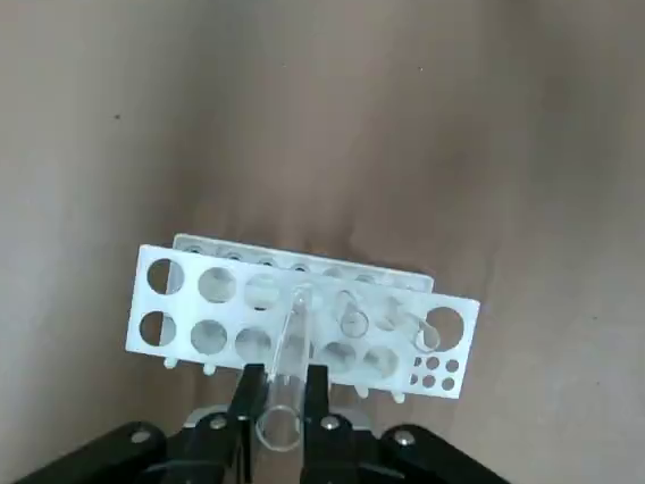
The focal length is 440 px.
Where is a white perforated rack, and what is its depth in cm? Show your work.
Pixel: (224, 307)
Edges: (134, 293), (468, 350)
Size in the image = √((468 - 134)² + (350 - 293)²) = 339 px
Physical size ≈ 21.9 cm
Distance = focal length · physical size / size in the image = 440 · 21.9 / 339 = 28.4 cm
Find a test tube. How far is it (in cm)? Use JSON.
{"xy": [279, 420], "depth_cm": 13.1}
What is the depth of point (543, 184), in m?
0.380
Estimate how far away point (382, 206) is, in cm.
37.3
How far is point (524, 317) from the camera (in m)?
0.393
